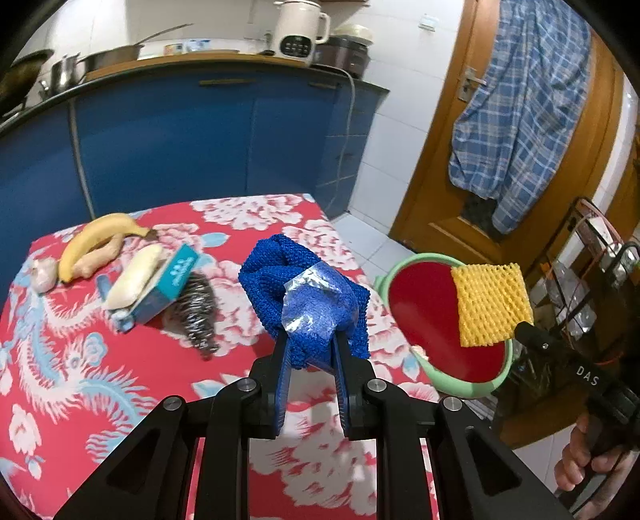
### Can you see whether the bin near (x=420, y=316) or the red flowered tablecloth near (x=120, y=384) is farther from the camera?
A. the red flowered tablecloth B. the bin
B. the bin

### Depth of the pale bar near (x=134, y=280) from the viewer?
A. 99mm B. 50mm C. 194mm
C. 194mm

### Is it the steel scourer near (x=198, y=312) or the teal box near (x=168, y=288) that's farther from the camera?
A. the teal box B. the steel scourer
B. the steel scourer

### Looking at this photo, what's the depth of the surface at (x=277, y=186)?
A. 558mm B. 849mm
B. 849mm

### Along the viewing direction, how far away is the surface at (x=353, y=213)?
A. 3210mm B. 1474mm C. 15229mm D. 6992mm
B. 1474mm

### Find the depth of the surface at (x=436, y=273).
A. 265mm B. 173mm C. 406mm D. 622mm
C. 406mm

### Which one is more distant from the lens: the surface at (x=385, y=166) or the surface at (x=393, y=360)?
A. the surface at (x=393, y=360) B. the surface at (x=385, y=166)
B. the surface at (x=385, y=166)

### Judging from the image, how far is the teal box near (x=168, y=288) from the bin near (x=420, y=316)?
A. 757mm B. 460mm C. 169mm D. 279mm
B. 460mm

